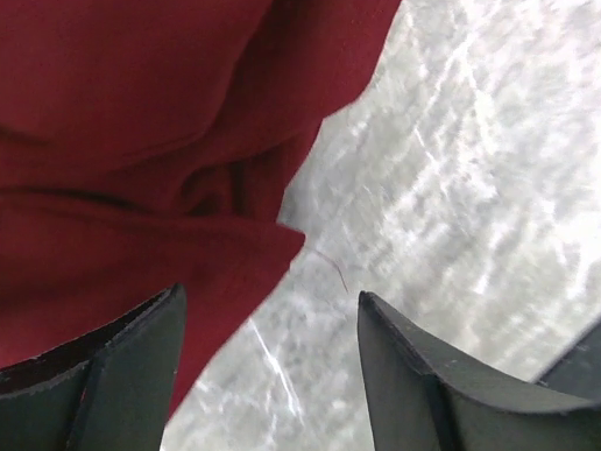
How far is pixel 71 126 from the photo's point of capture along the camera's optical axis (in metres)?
0.134

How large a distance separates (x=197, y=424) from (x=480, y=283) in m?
0.159

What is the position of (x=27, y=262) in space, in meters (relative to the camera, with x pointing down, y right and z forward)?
(0.012, -0.088, 0.143)

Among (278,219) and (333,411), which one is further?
(333,411)

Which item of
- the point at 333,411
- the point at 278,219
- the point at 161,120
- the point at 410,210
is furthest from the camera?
the point at 333,411

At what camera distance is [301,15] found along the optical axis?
0.481 feet

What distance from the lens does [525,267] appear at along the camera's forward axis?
0.247 meters

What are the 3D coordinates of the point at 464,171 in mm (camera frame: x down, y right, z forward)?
(-25, 75, 213)

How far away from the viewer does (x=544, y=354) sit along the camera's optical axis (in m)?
0.278

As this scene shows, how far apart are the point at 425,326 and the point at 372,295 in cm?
10.8

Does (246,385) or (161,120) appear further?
(246,385)

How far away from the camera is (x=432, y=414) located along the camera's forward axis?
72mm

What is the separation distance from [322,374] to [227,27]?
0.533 ft

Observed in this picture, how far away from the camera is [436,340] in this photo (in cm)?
9.9

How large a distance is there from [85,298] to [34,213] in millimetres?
33

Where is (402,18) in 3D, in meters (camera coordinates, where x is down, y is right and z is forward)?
(-0.080, 0.039, 0.179)

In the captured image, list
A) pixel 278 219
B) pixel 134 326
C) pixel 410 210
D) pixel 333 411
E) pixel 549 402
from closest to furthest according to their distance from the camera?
pixel 549 402 < pixel 134 326 < pixel 278 219 < pixel 410 210 < pixel 333 411

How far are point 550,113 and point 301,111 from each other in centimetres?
13.3

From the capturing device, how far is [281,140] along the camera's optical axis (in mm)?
159

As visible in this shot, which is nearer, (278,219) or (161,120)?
(161,120)

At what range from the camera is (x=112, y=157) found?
5.59 inches

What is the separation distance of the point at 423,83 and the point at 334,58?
5.4 cm

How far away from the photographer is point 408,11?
0.179 meters
